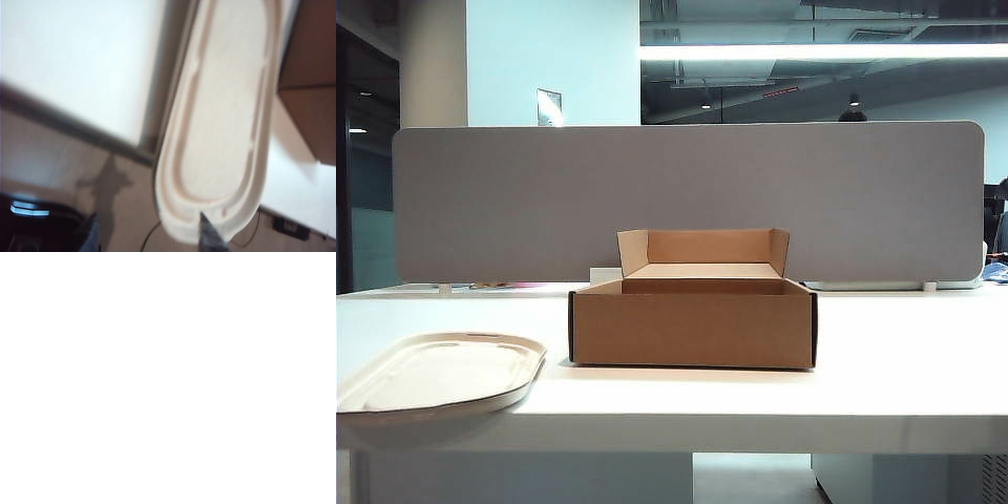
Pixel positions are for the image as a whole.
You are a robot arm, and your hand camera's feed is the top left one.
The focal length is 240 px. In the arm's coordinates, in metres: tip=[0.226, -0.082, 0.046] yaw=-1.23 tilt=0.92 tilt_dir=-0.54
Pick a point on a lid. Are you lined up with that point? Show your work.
Lid: at (220, 121)
Spot straight below the gripper: (108, 205)
Offset right in the image ≈ 0.079 m
Offset up in the image ≈ 0.045 m
Image right, in the arm's axes = (cos(yaw), sin(yaw)) = (cos(-1.23), sin(-1.23)) = (0.334, -0.942)
Image up, in the arm's axes = (-sin(yaw), cos(yaw)) = (0.942, 0.334)
Move = offset right × image right + offset up × image up = 0.079 × (0.334, -0.942) + 0.045 × (0.942, 0.334) = (0.069, -0.059) m
Target = tip + move = (0.226, -0.082) + (0.069, -0.059) = (0.295, -0.141) m
Distance to move = √(0.069² + (-0.059)²) = 0.091 m
Lined up (within 0.02 m)? 0.091 ≥ 0.02, so no
